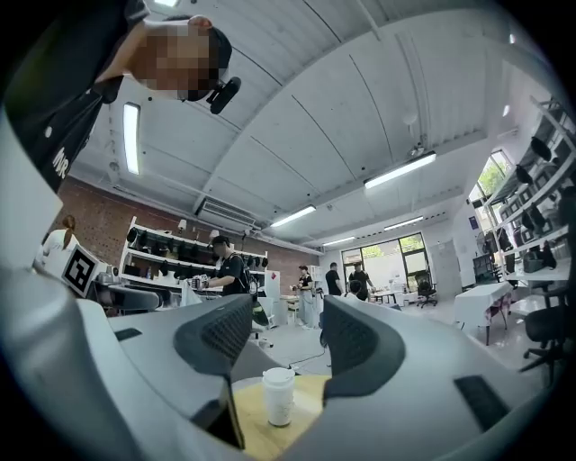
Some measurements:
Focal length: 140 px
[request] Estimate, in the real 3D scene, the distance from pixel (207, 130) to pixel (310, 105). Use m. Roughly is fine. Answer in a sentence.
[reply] distance from pixel (207, 130) to pixel (310, 105) is roughly 1.35 meters
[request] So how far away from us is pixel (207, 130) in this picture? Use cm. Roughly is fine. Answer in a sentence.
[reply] The estimated depth of pixel (207, 130) from the camera is 146 centimeters.
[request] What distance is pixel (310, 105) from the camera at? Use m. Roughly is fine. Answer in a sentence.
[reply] The camera is separated from pixel (310, 105) by 1.26 meters.
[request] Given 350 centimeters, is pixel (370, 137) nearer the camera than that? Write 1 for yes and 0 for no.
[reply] 1
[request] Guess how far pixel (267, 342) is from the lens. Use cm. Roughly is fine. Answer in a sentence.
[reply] Seen from the camera, pixel (267, 342) lies at a depth of 214 centimeters.
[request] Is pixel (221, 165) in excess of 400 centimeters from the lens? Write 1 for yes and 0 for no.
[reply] 0
